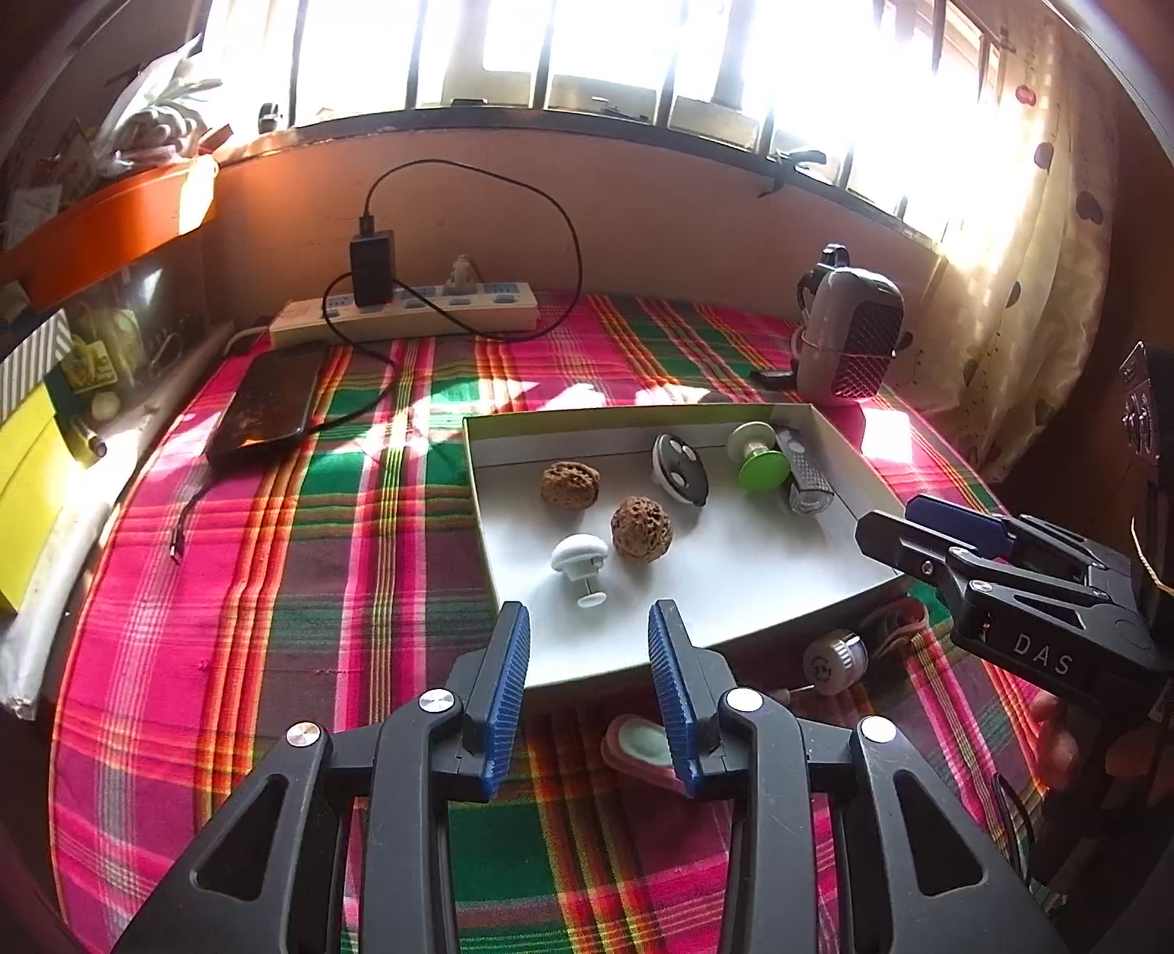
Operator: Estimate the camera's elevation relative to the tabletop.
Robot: It's 6.7 inches up.
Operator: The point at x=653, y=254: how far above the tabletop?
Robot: Its height is 2.2 inches.
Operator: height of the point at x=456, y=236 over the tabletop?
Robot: It's 2.5 inches up.
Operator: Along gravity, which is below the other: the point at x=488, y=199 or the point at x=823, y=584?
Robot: It's the point at x=823, y=584.
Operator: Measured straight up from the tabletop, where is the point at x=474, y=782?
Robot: Its height is 3.5 inches.
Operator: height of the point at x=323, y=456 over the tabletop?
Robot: It's 0.0 inches up.
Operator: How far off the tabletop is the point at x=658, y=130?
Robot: Its height is 8.4 inches.
